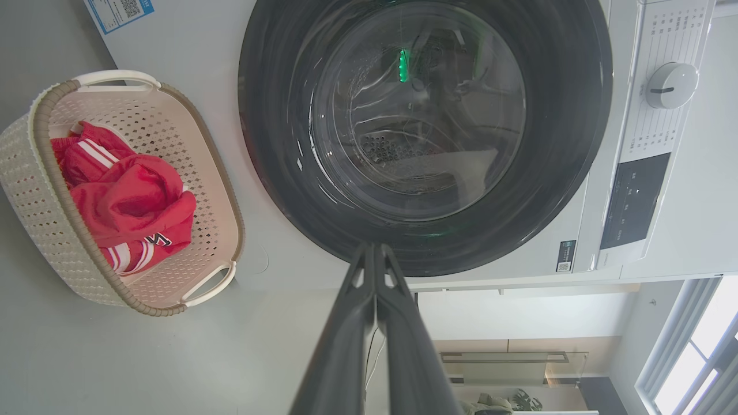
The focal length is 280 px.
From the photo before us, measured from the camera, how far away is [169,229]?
0.944ft

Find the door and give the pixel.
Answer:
(277,143)

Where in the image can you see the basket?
(35, 178)

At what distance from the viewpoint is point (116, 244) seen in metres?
0.243

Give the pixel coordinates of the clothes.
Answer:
(127, 202)
